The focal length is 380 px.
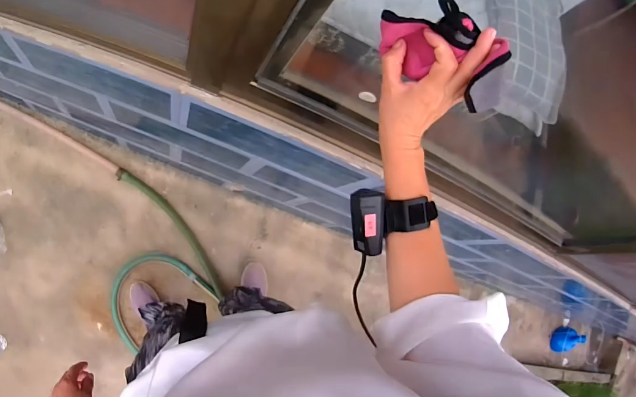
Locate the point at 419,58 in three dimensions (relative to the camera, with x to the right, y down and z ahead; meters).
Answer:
(0.106, -0.140, 0.355)

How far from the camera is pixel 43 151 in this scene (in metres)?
1.086

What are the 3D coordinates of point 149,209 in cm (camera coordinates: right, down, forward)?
(-58.8, 4.2, 122.7)

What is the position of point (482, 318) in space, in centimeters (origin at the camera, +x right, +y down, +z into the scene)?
(16.9, 12.0, 34.3)

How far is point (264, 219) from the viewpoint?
139.6 centimetres

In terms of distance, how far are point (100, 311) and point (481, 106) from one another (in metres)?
1.301

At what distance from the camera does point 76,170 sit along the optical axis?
1134 mm

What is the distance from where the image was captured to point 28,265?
1.025m

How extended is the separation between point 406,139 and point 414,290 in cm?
16.2

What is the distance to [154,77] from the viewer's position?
1.889 feet

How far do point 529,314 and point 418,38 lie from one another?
207.2cm

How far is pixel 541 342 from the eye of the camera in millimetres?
1928

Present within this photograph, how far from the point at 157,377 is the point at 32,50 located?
24.99 inches

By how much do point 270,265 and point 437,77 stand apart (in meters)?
1.123

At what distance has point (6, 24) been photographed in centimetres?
45.4

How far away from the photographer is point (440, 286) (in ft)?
1.316

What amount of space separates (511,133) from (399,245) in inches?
75.19

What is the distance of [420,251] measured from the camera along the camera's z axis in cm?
39.7
